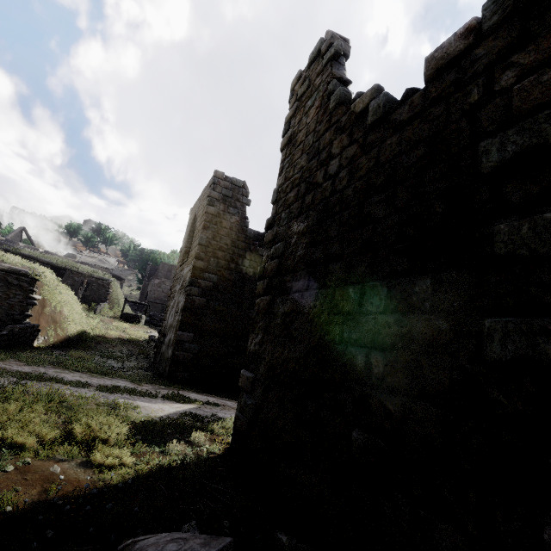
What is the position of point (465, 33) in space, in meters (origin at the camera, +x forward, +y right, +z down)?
(3.12, 2.15, -2.74)

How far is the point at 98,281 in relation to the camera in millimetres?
25609

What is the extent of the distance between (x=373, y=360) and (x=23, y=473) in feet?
14.8

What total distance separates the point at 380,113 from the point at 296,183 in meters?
2.48

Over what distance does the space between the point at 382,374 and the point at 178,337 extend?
10.9 metres

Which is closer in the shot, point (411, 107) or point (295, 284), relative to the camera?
point (411, 107)

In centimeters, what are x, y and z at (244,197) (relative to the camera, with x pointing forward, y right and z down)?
(1480, -164, -419)

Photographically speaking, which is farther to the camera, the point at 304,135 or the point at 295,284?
the point at 304,135

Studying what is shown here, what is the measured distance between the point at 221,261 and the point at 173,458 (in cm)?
980

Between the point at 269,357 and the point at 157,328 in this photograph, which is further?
the point at 157,328

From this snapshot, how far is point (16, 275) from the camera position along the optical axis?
12.0 m

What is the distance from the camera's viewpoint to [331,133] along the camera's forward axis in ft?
17.6

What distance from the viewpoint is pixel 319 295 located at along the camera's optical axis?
14.4 ft

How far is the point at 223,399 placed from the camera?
1052cm

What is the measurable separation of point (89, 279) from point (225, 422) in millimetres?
24009

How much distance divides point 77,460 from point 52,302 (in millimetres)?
12520

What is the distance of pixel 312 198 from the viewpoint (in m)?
5.44

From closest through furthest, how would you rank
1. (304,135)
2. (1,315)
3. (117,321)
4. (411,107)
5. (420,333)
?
(420,333)
(411,107)
(304,135)
(1,315)
(117,321)

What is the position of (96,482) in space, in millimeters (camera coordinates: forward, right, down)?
(3686, -2390, 2770)

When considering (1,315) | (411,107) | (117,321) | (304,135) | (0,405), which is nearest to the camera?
(411,107)

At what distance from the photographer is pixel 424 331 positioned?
270 centimetres

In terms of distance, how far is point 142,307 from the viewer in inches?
1832

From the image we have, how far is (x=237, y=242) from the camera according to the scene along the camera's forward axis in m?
14.3
